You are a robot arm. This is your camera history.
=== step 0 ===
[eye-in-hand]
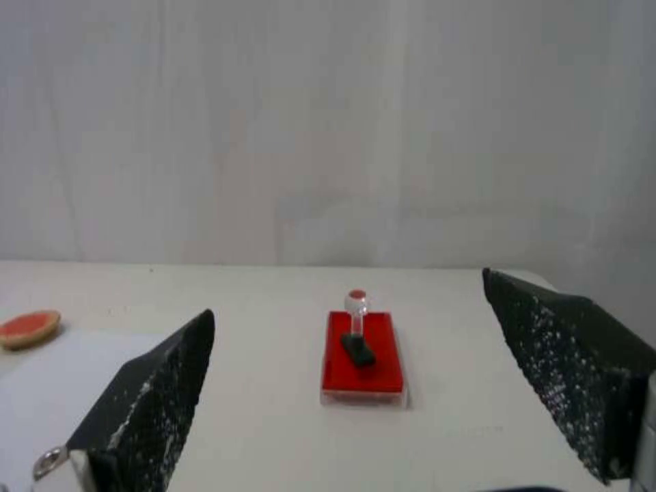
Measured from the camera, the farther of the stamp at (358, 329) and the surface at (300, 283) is the surface at (300, 283).
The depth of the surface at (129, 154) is 60.6 cm.
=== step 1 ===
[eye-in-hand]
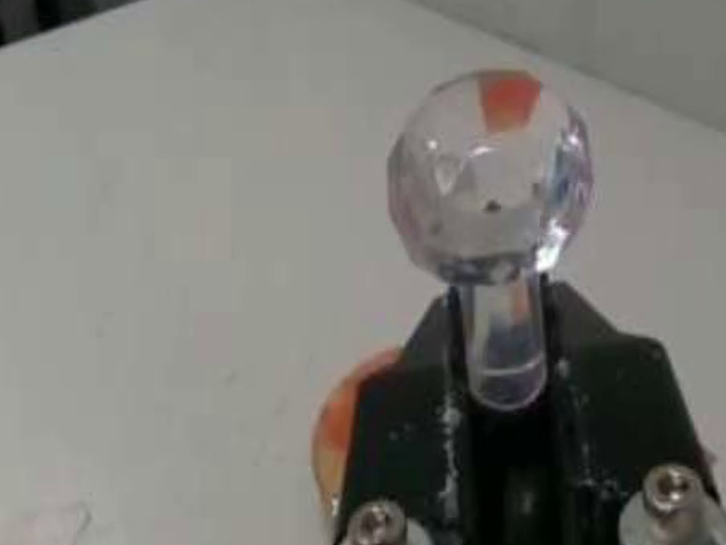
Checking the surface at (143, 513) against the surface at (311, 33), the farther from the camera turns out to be the surface at (311, 33).
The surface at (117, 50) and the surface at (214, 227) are 20.6 cm apart.
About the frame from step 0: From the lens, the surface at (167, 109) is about 58.0 cm away.
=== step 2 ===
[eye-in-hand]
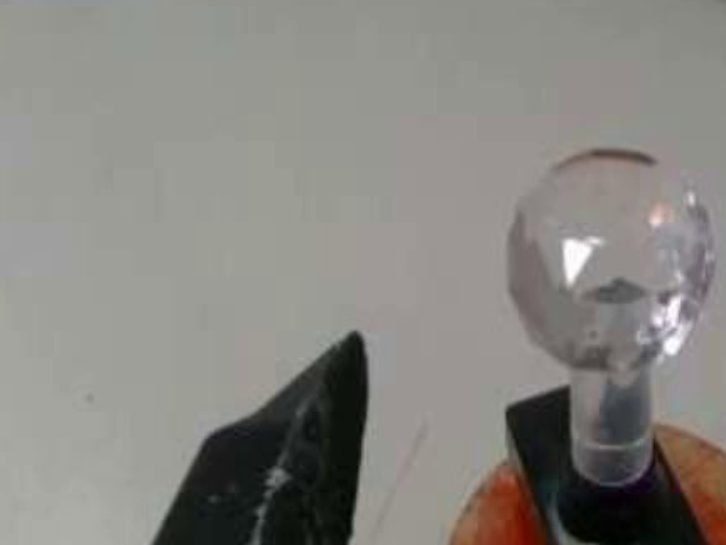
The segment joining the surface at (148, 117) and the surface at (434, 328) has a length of 16.7 cm.
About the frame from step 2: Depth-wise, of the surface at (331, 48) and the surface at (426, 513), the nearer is the surface at (426, 513).
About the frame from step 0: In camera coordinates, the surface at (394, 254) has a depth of 63.0 cm.
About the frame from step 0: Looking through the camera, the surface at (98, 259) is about 66.2 cm away.
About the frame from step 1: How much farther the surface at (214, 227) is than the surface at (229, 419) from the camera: 8.6 cm.
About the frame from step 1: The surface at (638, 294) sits 32.0 cm from the camera.
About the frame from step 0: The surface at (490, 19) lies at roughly 50.9 cm from the camera.
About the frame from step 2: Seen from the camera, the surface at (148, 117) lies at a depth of 35.1 cm.
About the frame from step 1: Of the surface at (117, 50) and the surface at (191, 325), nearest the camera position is the surface at (191, 325).
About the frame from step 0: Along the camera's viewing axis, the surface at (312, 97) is 56.0 cm out.
